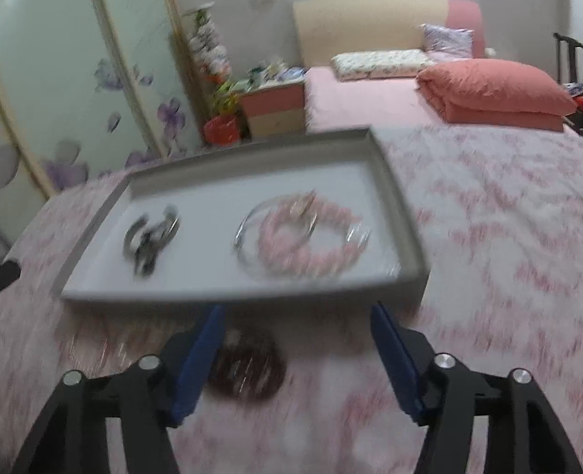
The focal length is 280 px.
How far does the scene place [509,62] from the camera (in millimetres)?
830

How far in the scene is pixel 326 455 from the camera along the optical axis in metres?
0.116

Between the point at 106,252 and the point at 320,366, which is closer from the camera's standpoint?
the point at 320,366

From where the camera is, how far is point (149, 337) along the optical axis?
191 mm

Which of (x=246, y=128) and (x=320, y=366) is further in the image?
(x=246, y=128)

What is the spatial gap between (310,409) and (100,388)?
114 mm

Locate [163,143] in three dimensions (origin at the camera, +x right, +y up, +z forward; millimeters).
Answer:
(-804, 582, 1579)

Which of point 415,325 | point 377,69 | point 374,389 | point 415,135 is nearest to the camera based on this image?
point 374,389

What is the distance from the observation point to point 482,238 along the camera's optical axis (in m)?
0.195

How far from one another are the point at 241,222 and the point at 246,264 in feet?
0.183

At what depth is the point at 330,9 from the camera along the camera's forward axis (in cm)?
151.7

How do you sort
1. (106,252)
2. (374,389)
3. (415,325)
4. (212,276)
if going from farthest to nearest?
(106,252) > (212,276) > (415,325) > (374,389)

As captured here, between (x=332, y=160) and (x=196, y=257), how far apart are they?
0.584ft

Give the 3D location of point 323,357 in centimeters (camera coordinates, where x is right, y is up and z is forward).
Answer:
(1.9, -7.3, 16.0)

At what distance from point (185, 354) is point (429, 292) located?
6.28 inches

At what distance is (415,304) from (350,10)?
215.2 cm

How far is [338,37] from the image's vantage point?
1659 millimetres

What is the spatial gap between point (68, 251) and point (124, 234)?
11.6 centimetres

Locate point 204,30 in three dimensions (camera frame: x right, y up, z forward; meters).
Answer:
(-0.625, 1.459, 1.541)

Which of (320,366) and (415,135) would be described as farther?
(415,135)

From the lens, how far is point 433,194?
0.244m

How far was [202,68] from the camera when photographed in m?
1.754

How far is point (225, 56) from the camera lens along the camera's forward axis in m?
1.764
